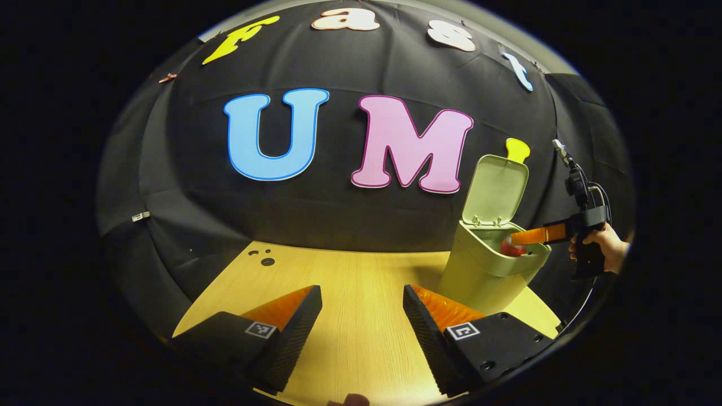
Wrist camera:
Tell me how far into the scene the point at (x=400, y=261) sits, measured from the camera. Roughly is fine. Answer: 64 cm.
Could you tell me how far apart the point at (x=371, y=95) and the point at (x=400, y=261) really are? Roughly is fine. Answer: 64 cm.
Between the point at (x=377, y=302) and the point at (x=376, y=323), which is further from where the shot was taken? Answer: The point at (x=377, y=302).
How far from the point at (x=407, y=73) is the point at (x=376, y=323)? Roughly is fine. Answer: 78 cm.
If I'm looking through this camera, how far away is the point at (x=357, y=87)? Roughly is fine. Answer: 40 cm.
